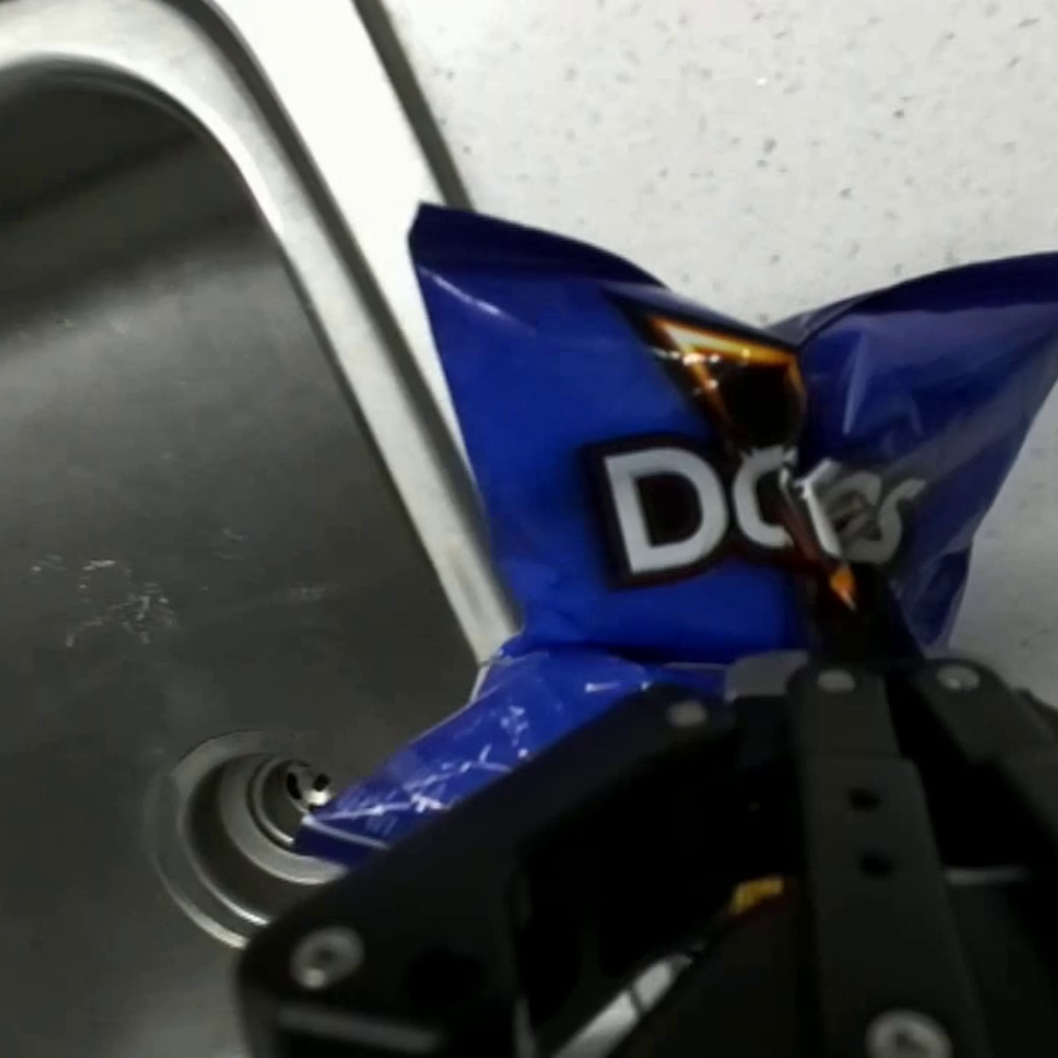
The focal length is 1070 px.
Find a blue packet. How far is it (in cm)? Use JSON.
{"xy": [647, 409], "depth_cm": 15.5}
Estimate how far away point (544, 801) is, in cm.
10.5
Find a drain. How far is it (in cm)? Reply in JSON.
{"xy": [228, 803], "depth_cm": 50.6}
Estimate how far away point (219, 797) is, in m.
0.501
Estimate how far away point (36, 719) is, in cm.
47.6
